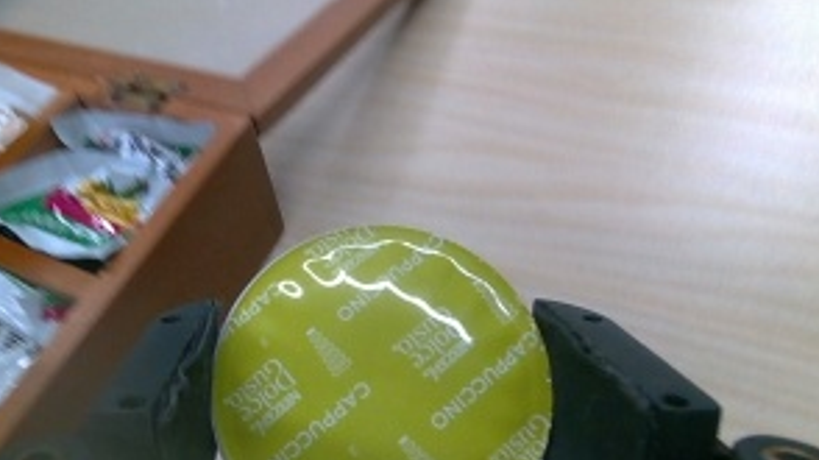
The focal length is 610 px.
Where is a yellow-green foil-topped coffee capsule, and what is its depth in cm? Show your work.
Position in the image: (383, 391)
Edges: (215, 394), (550, 394)
Apparent size = 550 - 215 = 335 px
Physical size ≈ 4.6 cm
Depth = focal length × physical size / apparent size = 610 × 4.6 / 335 = 8.4 cm
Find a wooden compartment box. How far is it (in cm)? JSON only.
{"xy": [201, 246], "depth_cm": 17.3}
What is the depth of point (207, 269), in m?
0.180
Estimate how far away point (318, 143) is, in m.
0.237
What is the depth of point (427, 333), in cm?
8.3
